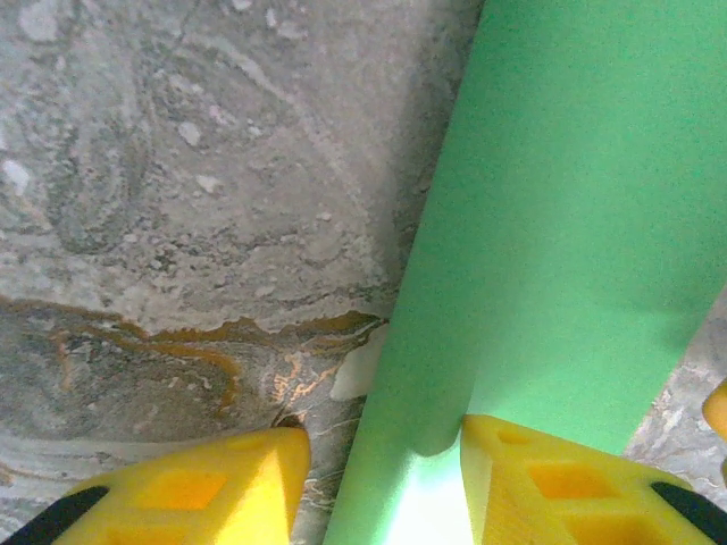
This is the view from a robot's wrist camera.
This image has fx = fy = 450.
**Please tell me whether point [262, 139] or point [419, 425] is farther from the camera. Answer in JSON.**
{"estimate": "point [419, 425]"}

**What's the camera's distance to point [156, 417]? Measure in mm. Answer in JSON.**
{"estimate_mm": 76}

**Give the depth of point [464, 328] relative to the camera. Measure in mm. Answer in JSON.**
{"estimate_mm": 81}

**Less than 100 mm between the lens and point [494, 429]? Answer in JSON.**
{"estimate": true}

**Range to point [260, 393]? Measure in mm. Answer in JSON.**
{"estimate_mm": 81}

**Point [419, 425] to point [262, 139], how far? Measure in mm. Answer in JSON.**
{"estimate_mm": 60}

